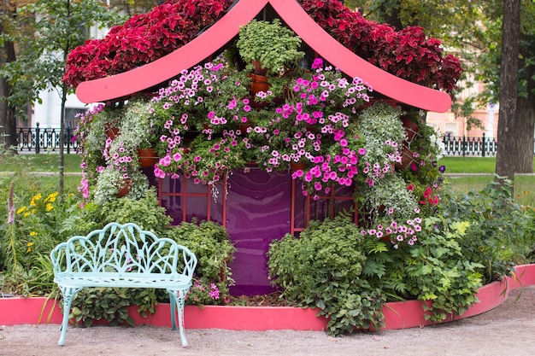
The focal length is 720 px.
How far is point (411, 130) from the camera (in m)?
7.00
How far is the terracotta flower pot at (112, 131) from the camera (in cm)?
697.7
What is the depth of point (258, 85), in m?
6.68
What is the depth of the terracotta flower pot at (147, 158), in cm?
675.4
